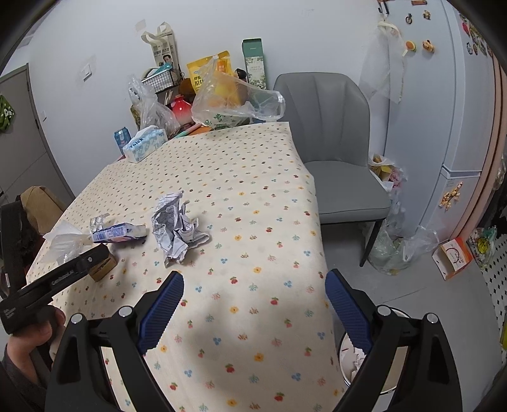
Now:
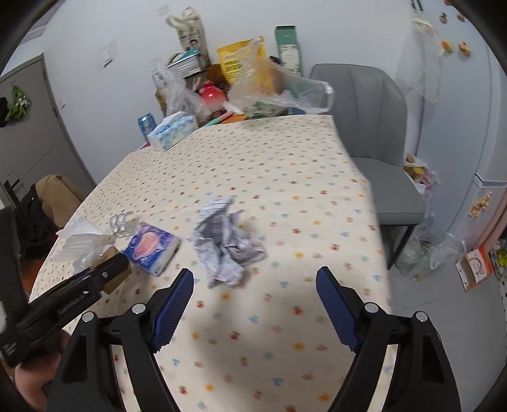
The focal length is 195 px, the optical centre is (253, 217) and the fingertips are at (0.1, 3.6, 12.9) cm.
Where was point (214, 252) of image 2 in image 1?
[166, 234]
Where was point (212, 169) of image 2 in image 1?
[176, 176]
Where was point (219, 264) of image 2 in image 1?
[171, 244]
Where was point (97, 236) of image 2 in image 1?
[79, 237]
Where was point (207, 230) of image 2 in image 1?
[162, 219]
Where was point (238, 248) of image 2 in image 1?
[185, 231]
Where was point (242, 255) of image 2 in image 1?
[188, 237]
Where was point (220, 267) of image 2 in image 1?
[171, 247]
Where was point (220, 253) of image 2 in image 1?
[172, 236]
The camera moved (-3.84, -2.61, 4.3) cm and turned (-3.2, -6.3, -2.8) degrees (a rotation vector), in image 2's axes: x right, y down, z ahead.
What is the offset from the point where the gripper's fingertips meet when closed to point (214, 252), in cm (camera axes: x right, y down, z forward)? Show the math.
In image 1: (166, 234)
Lens distortion: small
Without the rotation = (166, 234) rotated by (3.2, 6.3, 2.8) degrees = (190, 219)
Shift in y = 219 - 252 = -33 px
Pixels from centre = 219 - 217 = 2 px
Depth = (focal length * move down - pixels from centre * move ahead) / shift = (195 * (-2.61) - 2 * 4.3) / (-33) = (-508.95 - 8.6) / (-33) = -517.55 / (-33) = 15.7 cm
Right of the camera: about -3.3 cm
Down from the camera: about 2.9 cm
Offset = (right, down, depth) - fingertips = (-3.3, 2.9, 15.7) - (0.1, 3.6, 12.9) = (-3.4, -0.7, 2.8) cm
Would closing now pinch that exact spot? no
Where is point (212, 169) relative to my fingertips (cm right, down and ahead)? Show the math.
In image 1: (176, 176)
Lens distortion: too large to triangulate
Depth: about 34.3 cm
Right of the camera: about -7.5 cm
Down from the camera: about -8.7 cm
Offset = (right, down, depth) - fingertips = (-7.5, -8.7, 34.3) - (0.1, 3.6, 12.9) = (-7.6, -12.3, 21.4) cm
Would closing now pinch that exact spot? no
